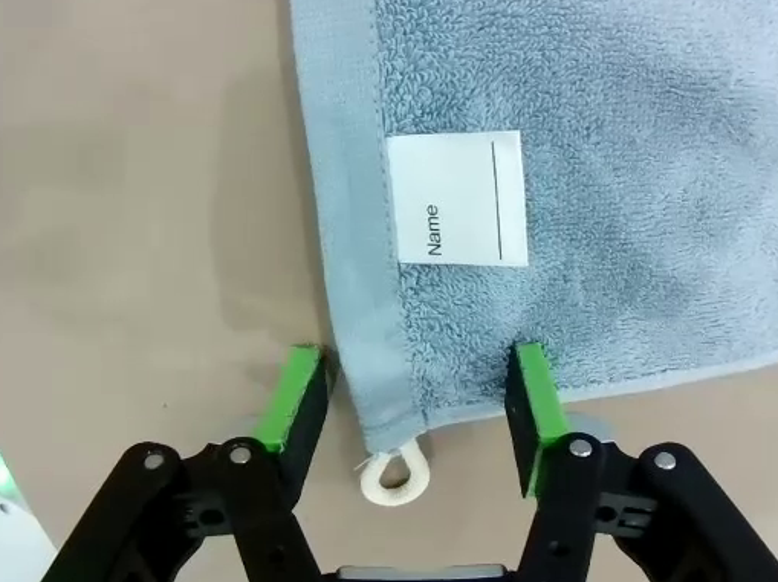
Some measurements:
Q1. I'm curious how wide the white label located at [459, 200] is. In cm, please. A rough figure will do. Spell it out.
A1. three centimetres

Q2. Guess how far the white label located at [459, 200] is from the lens. In cm, please. A rough figure will do. Spell it out.
A2. thirteen centimetres

